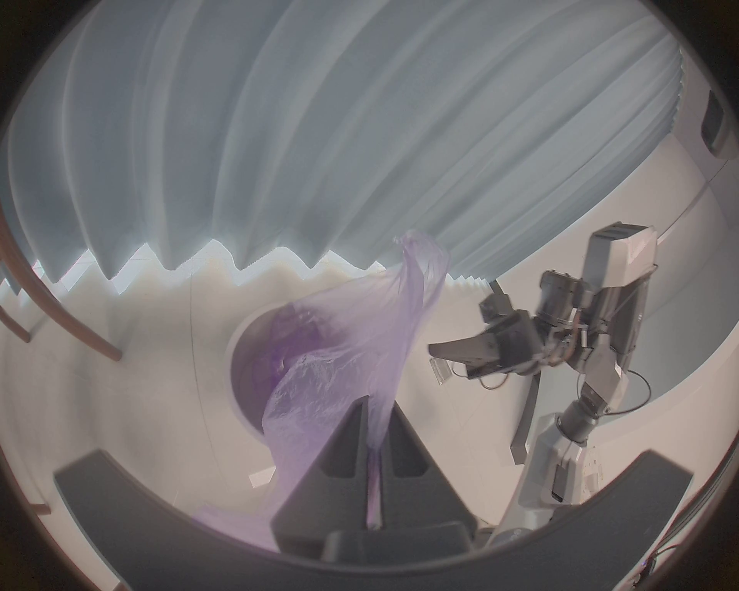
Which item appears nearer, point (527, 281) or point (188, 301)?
point (188, 301)

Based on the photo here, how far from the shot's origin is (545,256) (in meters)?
1.305

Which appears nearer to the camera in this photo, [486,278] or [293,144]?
[293,144]

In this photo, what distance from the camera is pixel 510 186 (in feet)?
1.931

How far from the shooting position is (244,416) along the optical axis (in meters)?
0.182

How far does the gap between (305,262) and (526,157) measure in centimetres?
76.3

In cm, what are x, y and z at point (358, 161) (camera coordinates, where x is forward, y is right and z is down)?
(35.9, -2.0, -27.3)

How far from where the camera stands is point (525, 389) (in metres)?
1.198

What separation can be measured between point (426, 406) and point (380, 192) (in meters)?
0.682

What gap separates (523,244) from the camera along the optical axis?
110.9 cm

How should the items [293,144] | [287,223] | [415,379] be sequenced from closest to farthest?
1. [293,144]
2. [287,223]
3. [415,379]

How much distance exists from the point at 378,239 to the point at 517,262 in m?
1.496

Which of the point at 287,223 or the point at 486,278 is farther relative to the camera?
the point at 486,278

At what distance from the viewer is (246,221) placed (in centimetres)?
36.6

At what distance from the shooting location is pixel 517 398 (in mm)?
1044

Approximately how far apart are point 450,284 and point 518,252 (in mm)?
606

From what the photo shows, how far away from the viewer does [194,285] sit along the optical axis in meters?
0.395

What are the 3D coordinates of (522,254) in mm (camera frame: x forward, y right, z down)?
(1310, 1212, -322)

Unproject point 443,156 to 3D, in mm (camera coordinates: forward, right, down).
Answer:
(412, 186, -346)

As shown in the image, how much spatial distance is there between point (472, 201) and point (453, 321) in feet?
2.075

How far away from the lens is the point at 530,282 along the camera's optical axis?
4.696ft

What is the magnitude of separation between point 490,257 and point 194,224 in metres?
1.398

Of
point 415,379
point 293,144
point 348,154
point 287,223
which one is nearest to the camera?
point 293,144
